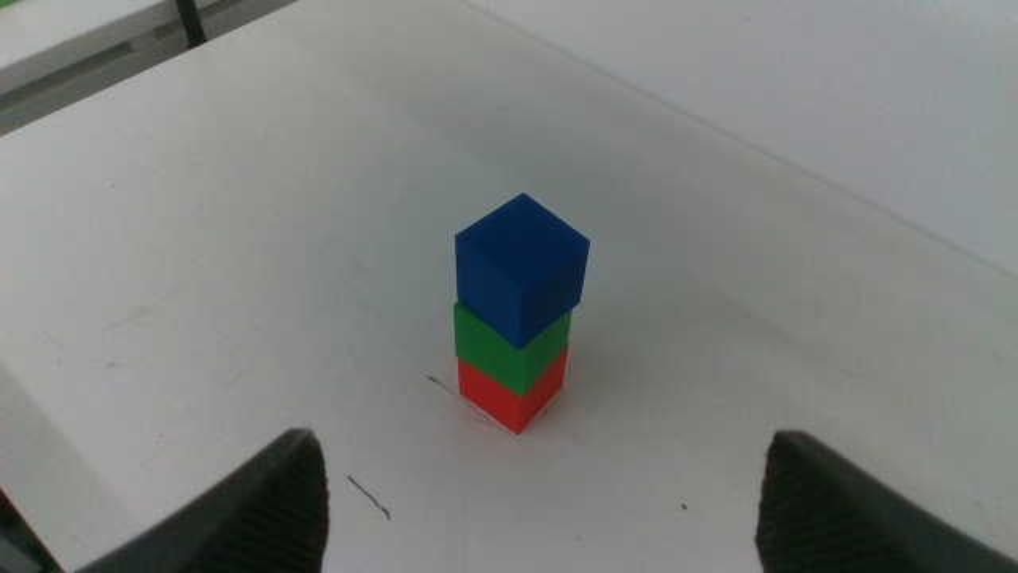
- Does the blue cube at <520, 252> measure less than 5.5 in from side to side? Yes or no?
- Yes.
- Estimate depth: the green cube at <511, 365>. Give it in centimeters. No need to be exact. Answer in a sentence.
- The estimated depth of the green cube at <511, 365> from the camera is 39 cm.
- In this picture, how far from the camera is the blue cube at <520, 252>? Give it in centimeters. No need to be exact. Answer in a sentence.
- Seen from the camera, the blue cube at <520, 252> lies at a depth of 35 cm.
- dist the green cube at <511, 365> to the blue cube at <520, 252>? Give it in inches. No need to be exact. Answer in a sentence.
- The green cube at <511, 365> and the blue cube at <520, 252> are 3 in apart.
